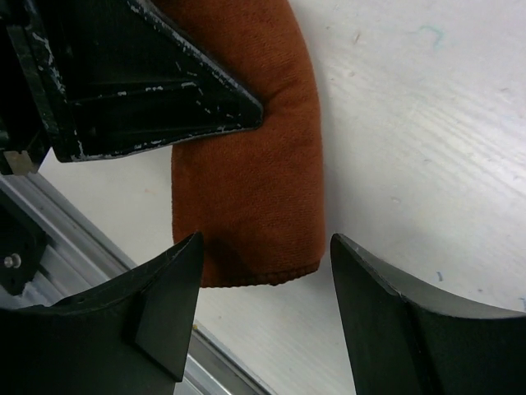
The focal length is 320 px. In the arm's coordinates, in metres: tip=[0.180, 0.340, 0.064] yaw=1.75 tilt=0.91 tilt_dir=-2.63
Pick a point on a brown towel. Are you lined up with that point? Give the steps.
Brown towel: pixel (247, 188)
Where the gripper would land if it went straight down: (270, 240)
Gap right in the picture ≈ -0.011 m
Gap up in the picture ≈ 0.024 m
Picture right, in the arm's axes = (cos(yaw), sin(yaw)) = (cos(1.75), sin(1.75)) = (-0.178, 0.984)
Picture up, in the arm's axes = (-sin(yaw), cos(yaw)) = (-0.984, -0.178)
Move = gap right × picture right + gap up × picture up = -0.011 × (-0.178, 0.984) + 0.024 × (-0.984, -0.178) = (-0.022, -0.015) m
Goal = tip + move = (0.180, 0.340) + (-0.022, -0.015) = (0.158, 0.325) m
Length of the move = √((-0.022)² + (-0.015)²) = 0.027 m
Lined up (within 0.02 m)? 0.027 ≥ 0.02, so no
